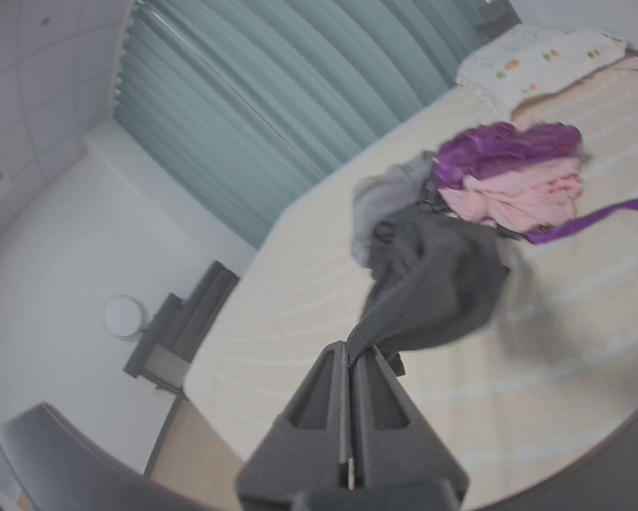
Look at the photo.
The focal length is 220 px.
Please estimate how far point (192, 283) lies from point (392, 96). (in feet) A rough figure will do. 10 feet
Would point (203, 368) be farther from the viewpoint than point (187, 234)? no
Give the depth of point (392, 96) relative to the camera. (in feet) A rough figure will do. 4 feet
